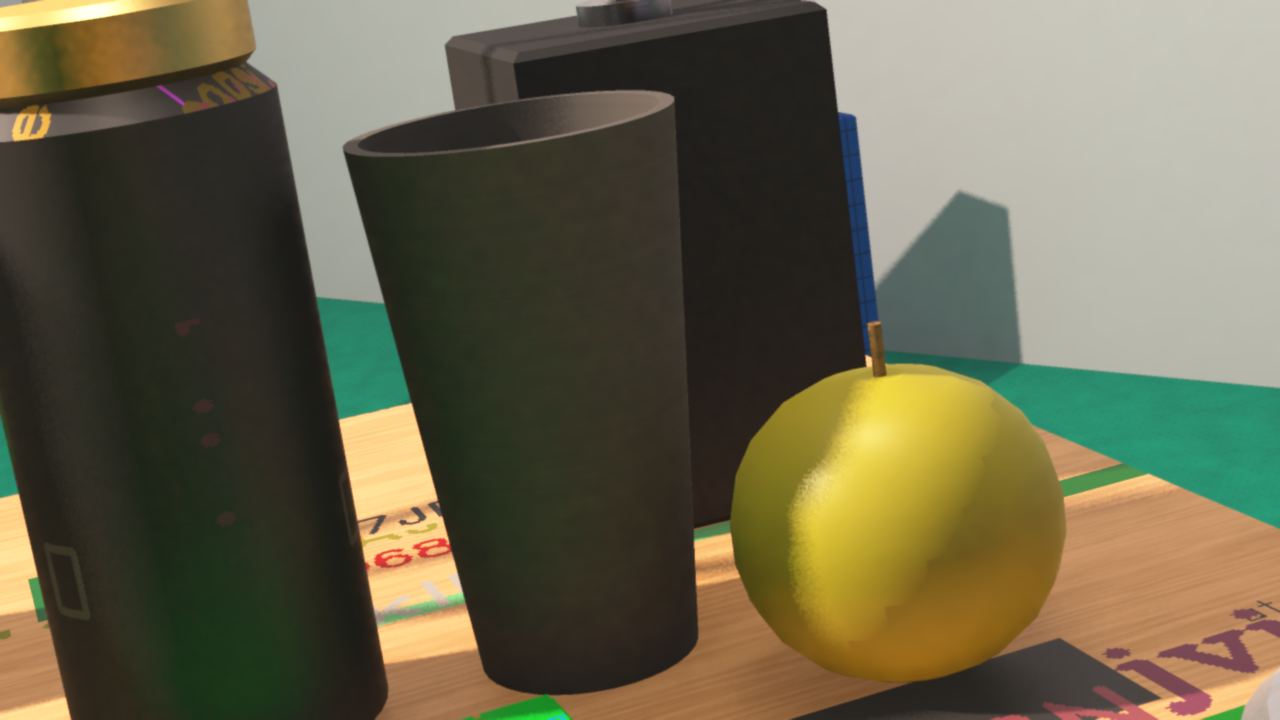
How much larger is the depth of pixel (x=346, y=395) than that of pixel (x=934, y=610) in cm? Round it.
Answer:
Approximately 314cm
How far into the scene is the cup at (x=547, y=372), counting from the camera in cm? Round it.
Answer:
Approximately 37cm
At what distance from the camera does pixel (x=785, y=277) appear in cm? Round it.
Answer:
Approximately 47cm
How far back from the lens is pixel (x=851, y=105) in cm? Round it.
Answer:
Approximately 320cm
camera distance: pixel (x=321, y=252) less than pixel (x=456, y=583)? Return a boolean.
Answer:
False
